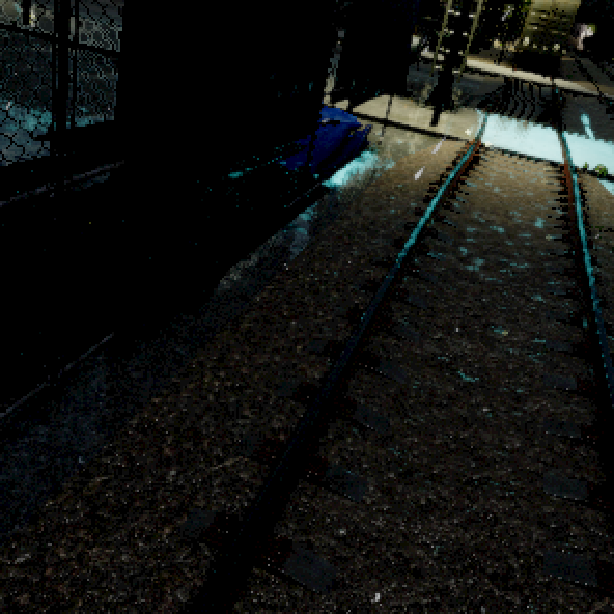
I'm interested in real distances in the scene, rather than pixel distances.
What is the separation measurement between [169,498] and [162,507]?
74 millimetres

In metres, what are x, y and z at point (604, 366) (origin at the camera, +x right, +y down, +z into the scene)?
(2.58, 0.52, 5.89)

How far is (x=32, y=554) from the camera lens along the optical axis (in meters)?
3.37

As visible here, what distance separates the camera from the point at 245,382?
5021 mm

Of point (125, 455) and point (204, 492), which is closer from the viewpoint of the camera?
point (204, 492)

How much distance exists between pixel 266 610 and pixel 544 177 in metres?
12.5

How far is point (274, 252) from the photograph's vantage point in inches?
305

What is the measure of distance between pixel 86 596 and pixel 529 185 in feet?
38.1

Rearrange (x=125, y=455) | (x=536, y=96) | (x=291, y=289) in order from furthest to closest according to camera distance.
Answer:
(x=536, y=96), (x=291, y=289), (x=125, y=455)

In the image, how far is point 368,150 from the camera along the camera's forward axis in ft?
44.1

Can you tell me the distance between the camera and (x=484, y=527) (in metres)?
4.10

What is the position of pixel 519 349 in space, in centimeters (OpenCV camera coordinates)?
(200, 40, 636)

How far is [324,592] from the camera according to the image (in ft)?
11.2

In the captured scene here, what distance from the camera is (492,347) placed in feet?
20.6

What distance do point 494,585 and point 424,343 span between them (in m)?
2.67

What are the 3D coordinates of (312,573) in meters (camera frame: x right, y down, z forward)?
(0.02, 1.39, 3.49)

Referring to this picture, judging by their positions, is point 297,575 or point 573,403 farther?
point 573,403

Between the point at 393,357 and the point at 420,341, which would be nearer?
the point at 393,357

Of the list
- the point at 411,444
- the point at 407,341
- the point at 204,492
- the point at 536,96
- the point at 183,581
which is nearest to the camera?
the point at 183,581

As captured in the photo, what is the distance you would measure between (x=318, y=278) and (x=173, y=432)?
3040mm

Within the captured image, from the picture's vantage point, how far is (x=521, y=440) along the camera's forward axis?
501 centimetres

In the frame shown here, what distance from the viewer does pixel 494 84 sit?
101 feet

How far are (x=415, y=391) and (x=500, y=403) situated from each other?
71 centimetres
